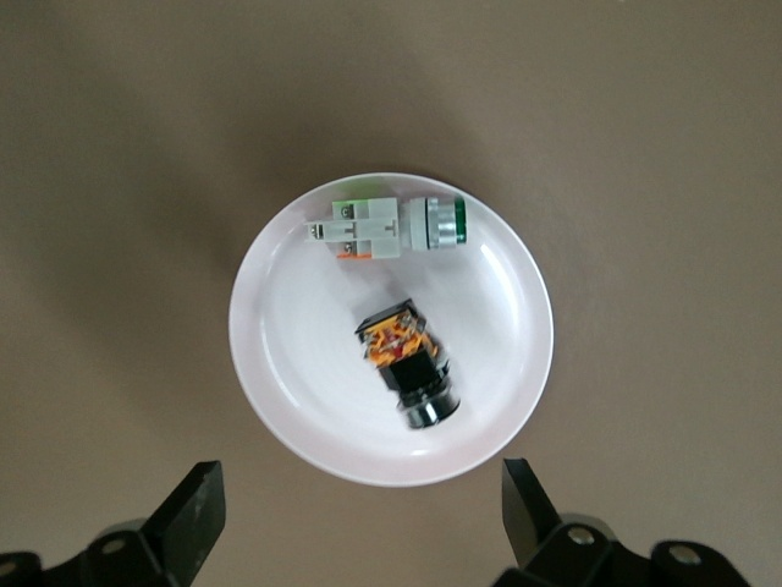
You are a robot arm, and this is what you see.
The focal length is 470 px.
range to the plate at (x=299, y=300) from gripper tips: 140mm
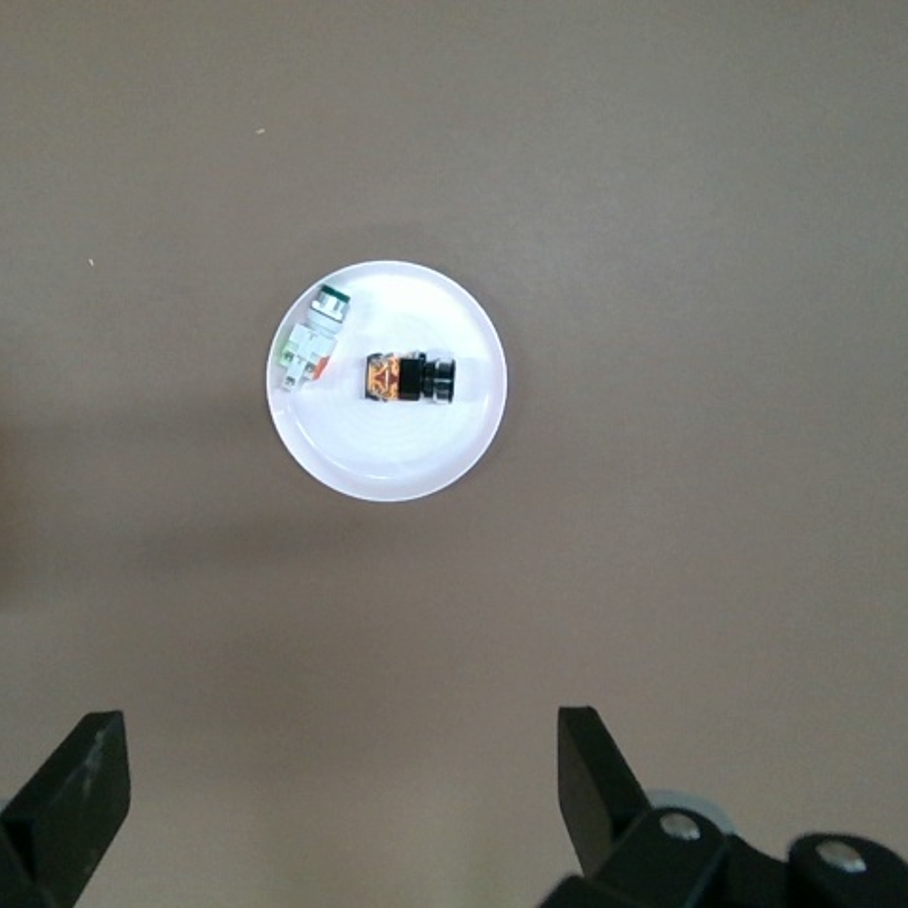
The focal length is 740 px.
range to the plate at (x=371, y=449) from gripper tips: 428mm
